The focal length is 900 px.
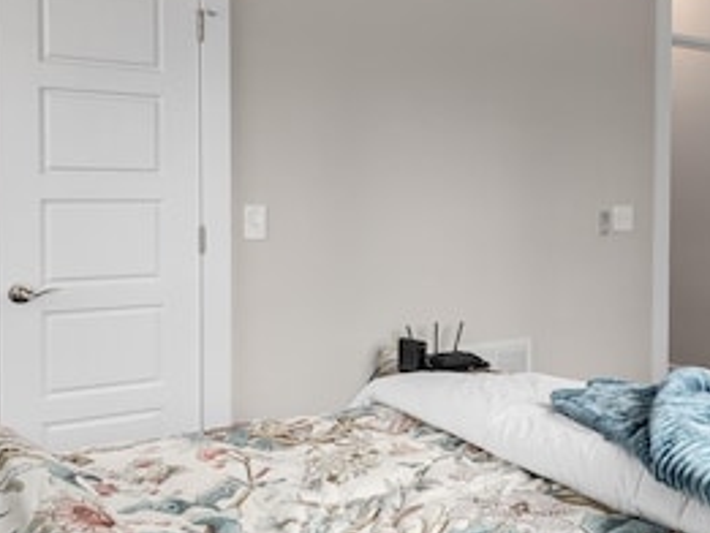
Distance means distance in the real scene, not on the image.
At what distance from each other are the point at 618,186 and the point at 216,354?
6.47ft

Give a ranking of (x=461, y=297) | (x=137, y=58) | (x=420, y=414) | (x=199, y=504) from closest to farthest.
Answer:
(x=199, y=504) < (x=420, y=414) < (x=137, y=58) < (x=461, y=297)

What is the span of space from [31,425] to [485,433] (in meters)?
1.82

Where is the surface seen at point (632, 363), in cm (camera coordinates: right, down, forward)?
(133, 47, 416)

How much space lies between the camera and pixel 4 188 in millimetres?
3020

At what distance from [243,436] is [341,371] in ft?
5.20

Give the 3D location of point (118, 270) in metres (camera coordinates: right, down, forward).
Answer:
(-0.74, 0.01, 3.19)

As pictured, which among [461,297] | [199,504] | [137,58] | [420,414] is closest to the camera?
[199,504]

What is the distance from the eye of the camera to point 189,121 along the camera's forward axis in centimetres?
323

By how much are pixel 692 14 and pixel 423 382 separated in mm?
4360

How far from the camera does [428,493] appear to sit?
1.57m

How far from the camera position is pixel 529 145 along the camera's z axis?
12.6ft

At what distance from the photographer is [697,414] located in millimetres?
1490

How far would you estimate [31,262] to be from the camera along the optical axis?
3071 millimetres

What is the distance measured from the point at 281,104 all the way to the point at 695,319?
3342 millimetres

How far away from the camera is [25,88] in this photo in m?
3.02

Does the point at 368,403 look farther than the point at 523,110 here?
No

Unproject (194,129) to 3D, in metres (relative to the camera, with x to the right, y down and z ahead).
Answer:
(-0.52, -0.48, 3.24)

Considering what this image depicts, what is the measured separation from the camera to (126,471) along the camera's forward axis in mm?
1765

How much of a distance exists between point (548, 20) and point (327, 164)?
1.24m

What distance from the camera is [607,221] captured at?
406 cm

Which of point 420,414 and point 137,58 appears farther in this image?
point 137,58
